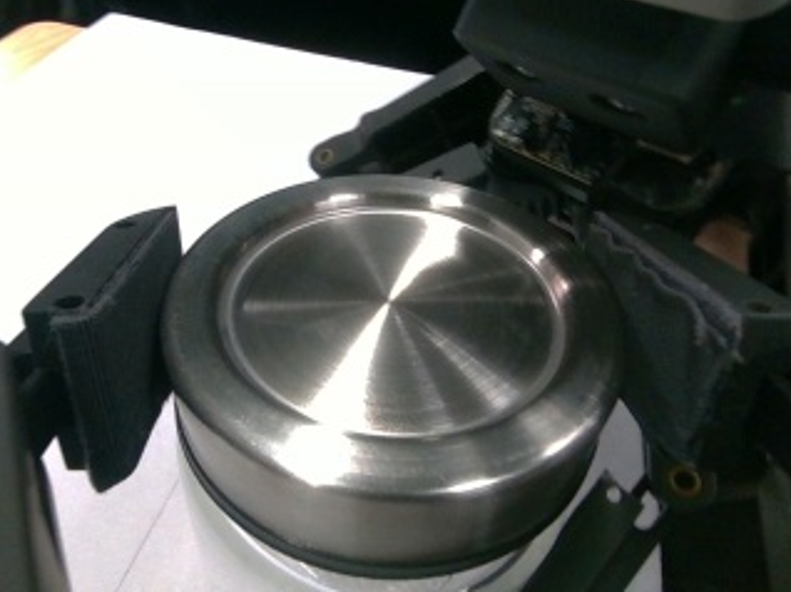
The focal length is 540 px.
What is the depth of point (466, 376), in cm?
8.1
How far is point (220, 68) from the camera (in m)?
0.462
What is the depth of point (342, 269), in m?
0.096
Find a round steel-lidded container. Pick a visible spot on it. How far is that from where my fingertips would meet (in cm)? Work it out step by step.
Where the fingertips would meet: at (372, 270), depth ≈ 10.8 cm
Round steel-lidded container: at (389, 332), depth ≈ 8.6 cm
Ahead = object depth − fingertip depth = 8.6 − 10.8 = -2.2 cm
Right of the fingertips ≈ 0.2 cm
Down from the fingertips ≈ 1.1 cm
Straight-line distance = √(ahead² + right² + down²) = √((-2.2)² + 0.2² + 1.1²) = 2.5 cm
